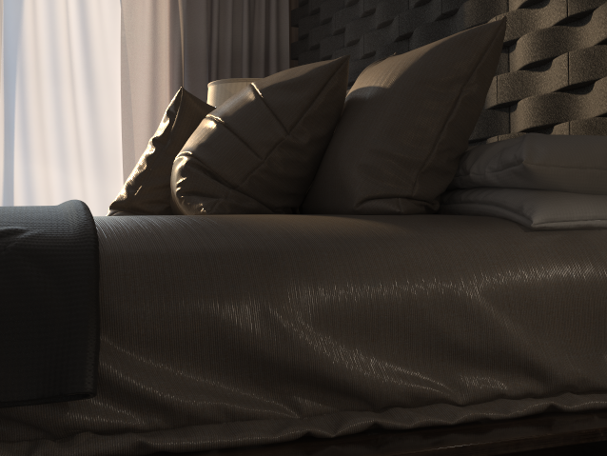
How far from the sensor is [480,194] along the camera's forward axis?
190 cm

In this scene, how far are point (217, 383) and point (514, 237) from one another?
0.63 meters

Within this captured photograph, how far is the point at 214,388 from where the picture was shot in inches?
53.6

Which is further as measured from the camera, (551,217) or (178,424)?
(551,217)

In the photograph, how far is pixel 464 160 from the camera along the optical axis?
6.66 feet

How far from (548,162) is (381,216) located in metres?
0.37

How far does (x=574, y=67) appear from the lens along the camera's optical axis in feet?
7.45

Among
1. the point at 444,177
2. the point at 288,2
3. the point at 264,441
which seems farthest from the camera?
the point at 288,2

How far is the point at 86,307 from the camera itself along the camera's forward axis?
1.27m

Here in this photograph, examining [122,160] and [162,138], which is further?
[122,160]

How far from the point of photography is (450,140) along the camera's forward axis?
1936 mm

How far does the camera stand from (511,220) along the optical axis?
1755 mm

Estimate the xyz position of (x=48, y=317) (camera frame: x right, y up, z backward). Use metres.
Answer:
(-0.36, -0.13, -1.26)

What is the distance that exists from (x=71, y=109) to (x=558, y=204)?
341 cm

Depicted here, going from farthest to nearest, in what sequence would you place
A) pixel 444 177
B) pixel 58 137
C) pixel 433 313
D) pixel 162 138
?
pixel 58 137 > pixel 162 138 > pixel 444 177 > pixel 433 313

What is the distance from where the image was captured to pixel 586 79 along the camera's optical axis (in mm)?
2229

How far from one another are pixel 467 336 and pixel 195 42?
3683mm

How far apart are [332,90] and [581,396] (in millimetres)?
946

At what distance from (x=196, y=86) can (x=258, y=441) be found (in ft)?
12.2

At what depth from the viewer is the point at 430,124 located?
6.30 ft

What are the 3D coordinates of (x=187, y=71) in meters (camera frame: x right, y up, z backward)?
(-0.65, 0.89, -4.82)

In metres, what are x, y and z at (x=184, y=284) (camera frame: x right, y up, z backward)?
(-0.18, -0.09, -1.36)

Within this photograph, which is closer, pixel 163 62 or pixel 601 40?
pixel 601 40
